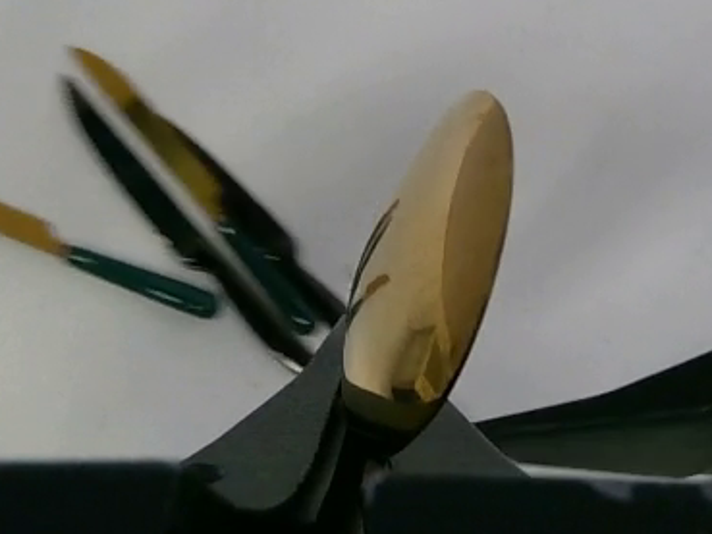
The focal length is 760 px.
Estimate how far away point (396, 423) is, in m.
0.091
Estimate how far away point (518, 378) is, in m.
0.484
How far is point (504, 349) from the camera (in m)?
0.483
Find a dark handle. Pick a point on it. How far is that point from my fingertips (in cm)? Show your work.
Where the fingertips would meet: pixel (374, 331), depth ≈ 14.9 cm
Dark handle: pixel (157, 286), depth ≈ 38.9 cm
Forward = object depth − fingertip depth = 38.9 − 14.9 = 24.0 cm
Right of the fingertips ≈ -12.1 cm
Down from the fingertips ≈ 0.5 cm
Distance = √(forward² + right² + down²) = √(24.0² + (-12.1)² + 0.5²) = 26.9 cm
